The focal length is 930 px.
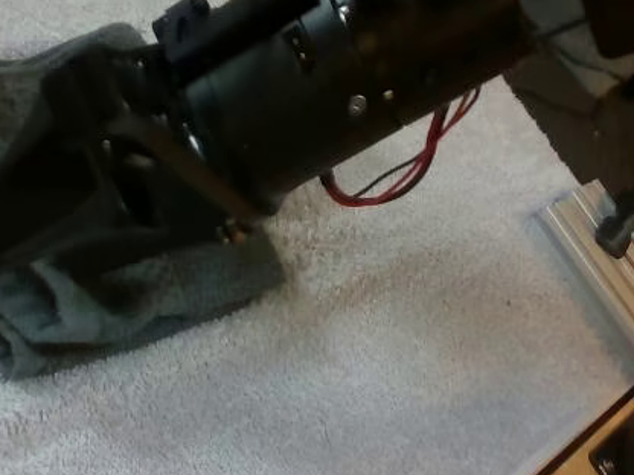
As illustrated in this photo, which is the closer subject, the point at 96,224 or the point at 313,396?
the point at 96,224

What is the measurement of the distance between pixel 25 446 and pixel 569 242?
1.179ft

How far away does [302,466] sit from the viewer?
0.379 m

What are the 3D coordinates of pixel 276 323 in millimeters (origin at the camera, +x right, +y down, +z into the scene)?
(-18, 39, 414)

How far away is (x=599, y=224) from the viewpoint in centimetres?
59.0

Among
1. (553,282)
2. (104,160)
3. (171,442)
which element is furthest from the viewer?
(553,282)

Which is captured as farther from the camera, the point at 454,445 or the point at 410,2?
the point at 454,445

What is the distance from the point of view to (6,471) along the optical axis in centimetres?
30.8

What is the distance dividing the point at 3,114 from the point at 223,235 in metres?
0.160

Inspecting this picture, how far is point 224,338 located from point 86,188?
168 millimetres

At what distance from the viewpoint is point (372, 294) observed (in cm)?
46.1

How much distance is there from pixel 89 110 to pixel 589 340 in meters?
0.401

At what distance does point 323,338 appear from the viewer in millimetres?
426

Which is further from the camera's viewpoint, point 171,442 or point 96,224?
point 171,442

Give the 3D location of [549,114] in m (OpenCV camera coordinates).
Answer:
(0.263, -0.138, 1.079)

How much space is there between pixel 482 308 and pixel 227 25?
0.968 ft

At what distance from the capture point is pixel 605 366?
54.3 centimetres

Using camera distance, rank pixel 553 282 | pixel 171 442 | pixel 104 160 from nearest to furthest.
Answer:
1. pixel 104 160
2. pixel 171 442
3. pixel 553 282

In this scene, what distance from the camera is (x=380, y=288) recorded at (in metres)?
0.467

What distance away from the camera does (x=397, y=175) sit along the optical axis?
526 mm

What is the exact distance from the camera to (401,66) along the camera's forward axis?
242mm

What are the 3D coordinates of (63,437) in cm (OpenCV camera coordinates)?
(-9.1, 7.2, 32.6)

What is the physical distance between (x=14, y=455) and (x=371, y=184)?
255 mm
